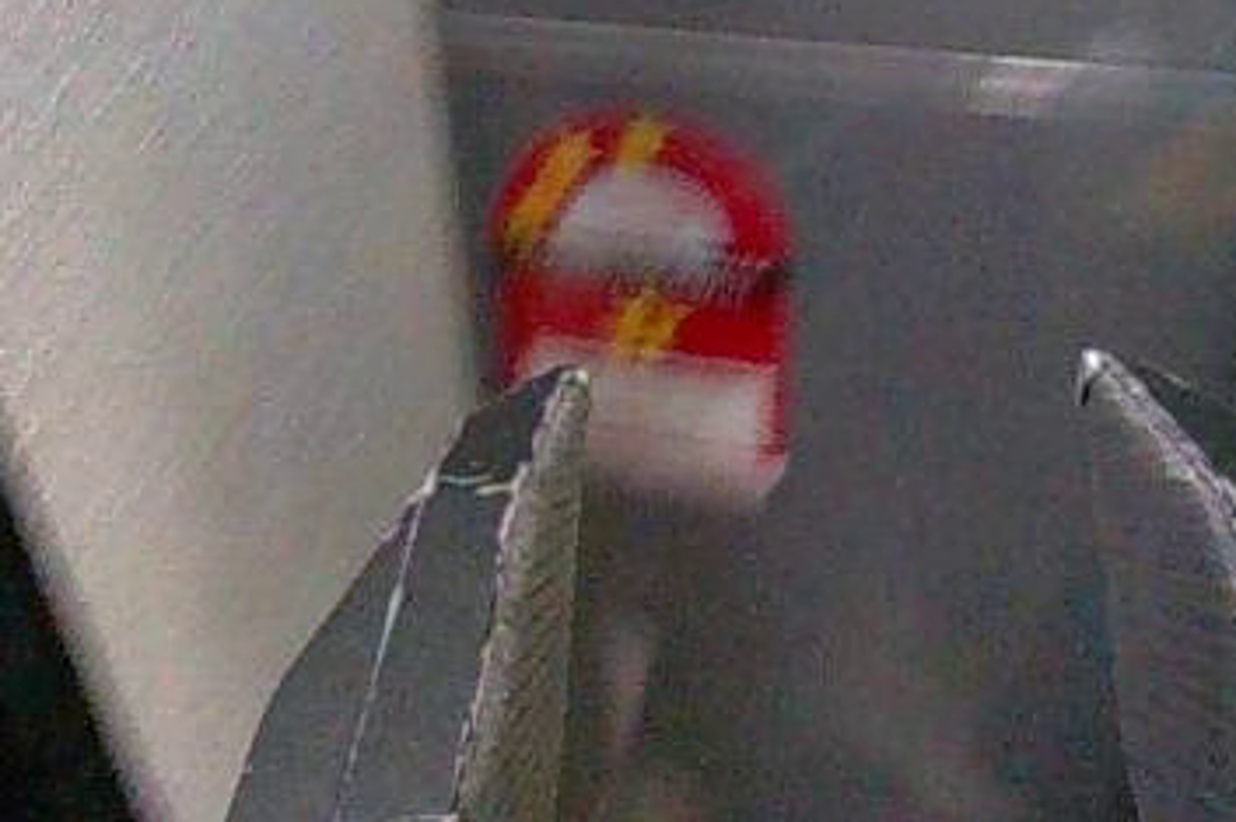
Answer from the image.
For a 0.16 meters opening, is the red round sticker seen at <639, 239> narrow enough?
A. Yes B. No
A
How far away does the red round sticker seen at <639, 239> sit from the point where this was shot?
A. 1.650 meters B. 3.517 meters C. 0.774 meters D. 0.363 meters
D
